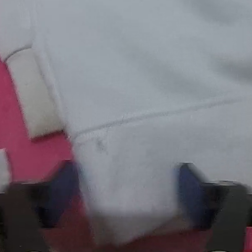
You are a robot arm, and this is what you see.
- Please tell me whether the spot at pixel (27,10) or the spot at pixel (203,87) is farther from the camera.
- The spot at pixel (27,10)
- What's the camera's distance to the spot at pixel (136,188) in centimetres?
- 13.9 cm
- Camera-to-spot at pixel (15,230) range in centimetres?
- 7.3 cm
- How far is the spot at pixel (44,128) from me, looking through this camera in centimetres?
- 17.2 cm
